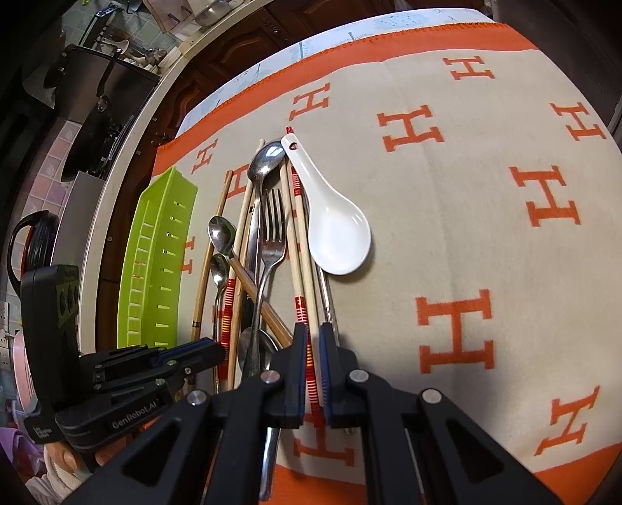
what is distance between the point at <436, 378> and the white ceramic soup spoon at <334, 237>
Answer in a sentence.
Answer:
A string stretched from the point at <436, 378> to the white ceramic soup spoon at <334, 237> would measure 107 millimetres.
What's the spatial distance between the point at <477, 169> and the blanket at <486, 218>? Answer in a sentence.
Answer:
Going straight from the point at <477, 169> to the blanket at <486, 218> covers 35 millimetres.
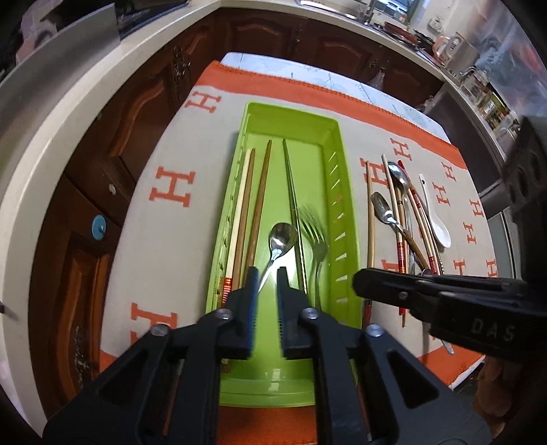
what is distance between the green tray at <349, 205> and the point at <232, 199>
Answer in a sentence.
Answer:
A string stretched from the green tray at <349, 205> to the point at <232, 199> would measure 109 millimetres.
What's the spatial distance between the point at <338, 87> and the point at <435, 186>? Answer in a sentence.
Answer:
Going straight from the point at <338, 87> to the point at <435, 186> covers 289 millimetres.
